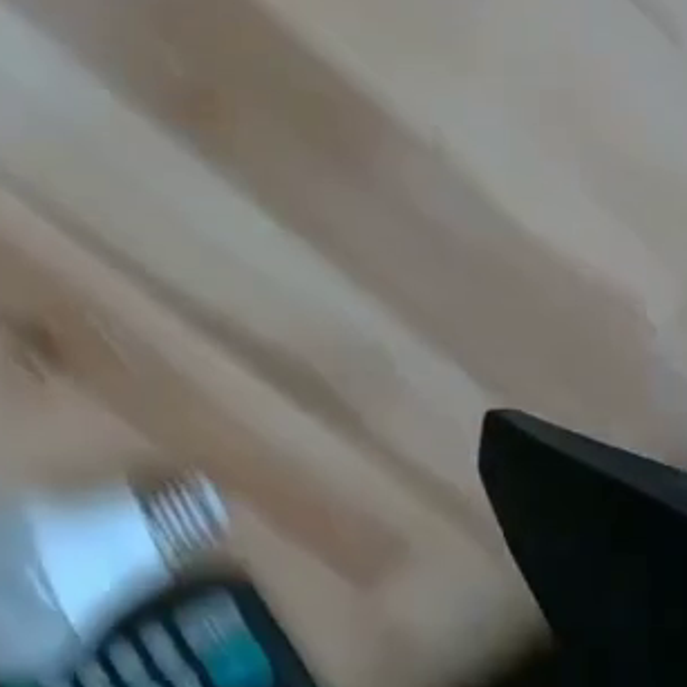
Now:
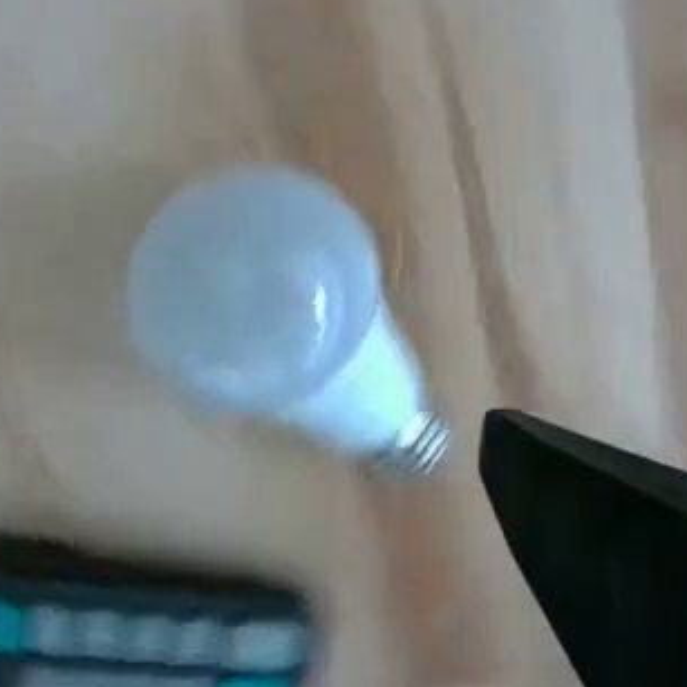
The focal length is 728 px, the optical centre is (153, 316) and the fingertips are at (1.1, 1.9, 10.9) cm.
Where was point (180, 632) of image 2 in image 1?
[144, 646]
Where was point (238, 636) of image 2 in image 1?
[184, 627]
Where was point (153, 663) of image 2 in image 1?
[146, 679]
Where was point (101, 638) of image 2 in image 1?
out of view
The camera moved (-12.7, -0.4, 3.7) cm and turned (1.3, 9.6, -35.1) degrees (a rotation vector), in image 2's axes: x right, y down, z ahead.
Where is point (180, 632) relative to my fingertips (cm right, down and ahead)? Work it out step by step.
Same point in image 1: (144, 646)
Lens distortion: small
Corrected for the turn = (144, 646) rotated by (-1.3, -9.6, 35.1) degrees = (-177, 572)
Parallax in x = -177 - 180 = -357 px
Pixels from centre = -177 - 153 = -330 px
Depth = (focal length * move right - pixels from centre * move ahead) / parallax = (728 * (-12.7) - (-330) * 3.7) / (-357) = (-9245.6 - (-1221)) / (-357) = -8024.6 / (-357) = 22.5 cm
Right of the camera = (x - centre x) * depth / focal length = (180 - 153) * 22.5 / 728 = 0.8 cm
Down from the camera = (y - centre y) * depth / focal length = (632 - 316) * 22.5 / 728 = 9.8 cm
Offset = (right, down, depth) - fingertips = (0.8, 9.8, 22.5) - (1.1, 1.9, 10.9) = (-0.3, 7.9, 11.6) cm
Between the fingers? no
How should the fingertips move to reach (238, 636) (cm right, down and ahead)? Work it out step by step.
Same point in image 1: (184, 627)
Lens distortion: small
Corrected for the turn = (184, 627) rotated by (-1.3, -9.6, 35.1) degrees = (-129, 577)
Parallax in x = -129 - 238 = -367 px
Pixels from centre = -129 - 153 = -282 px
Depth = (focal length * move right - pixels from centre * move ahead) / parallax = (728 * (-12.7) - (-282) * 3.7) / (-367) = (-9245.6 - (-1043.4)) / (-367) = -8202.2 / (-367) = 22.3 cm
Right of the camera = (x - centre x) * depth / focal length = (238 - 153) * 22.3 / 728 = 2.6 cm
Down from the camera = (y - centre y) * depth / focal length = (636 - 316) * 22.3 / 728 = 9.8 cm
Offset = (right, down, depth) - fingertips = (2.6, 9.8, 22.3) - (1.1, 1.9, 10.9) = (1.5, 7.9, 11.4) cm
Between the fingers? no
